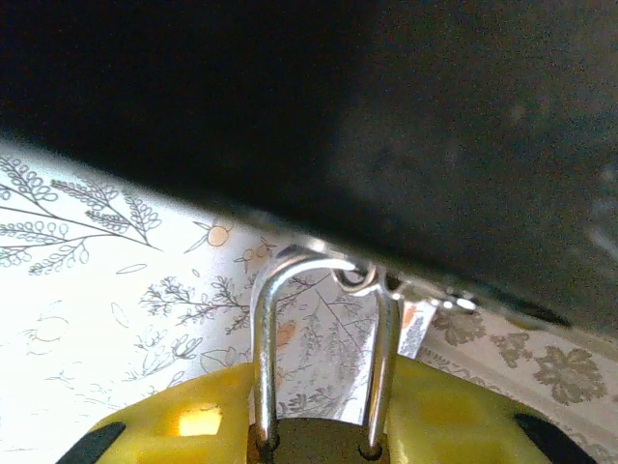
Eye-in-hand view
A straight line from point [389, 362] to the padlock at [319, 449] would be 22 millimeters long.
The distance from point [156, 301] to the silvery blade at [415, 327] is 351 millimeters.
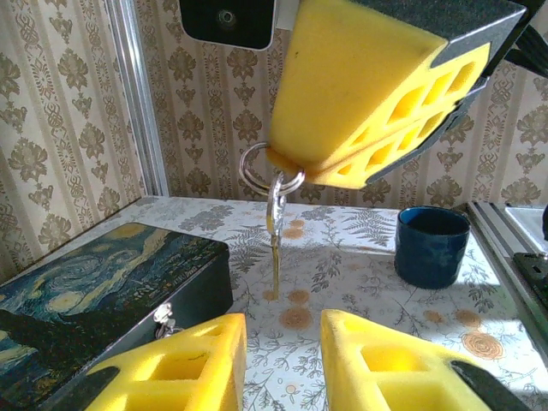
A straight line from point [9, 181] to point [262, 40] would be 557 millimeters long.
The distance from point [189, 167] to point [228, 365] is 799 millimeters.
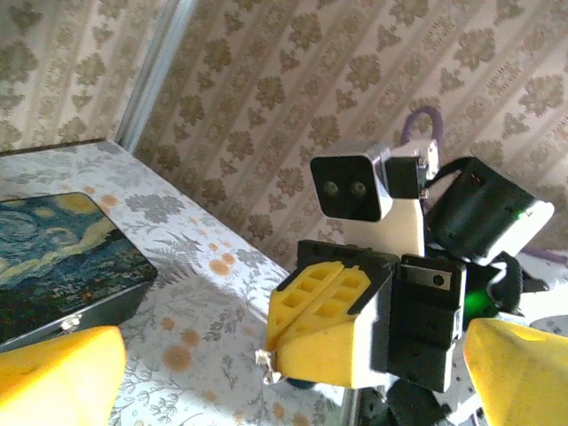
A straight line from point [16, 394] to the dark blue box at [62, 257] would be 391 millimeters long.
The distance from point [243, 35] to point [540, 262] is 655 millimeters.
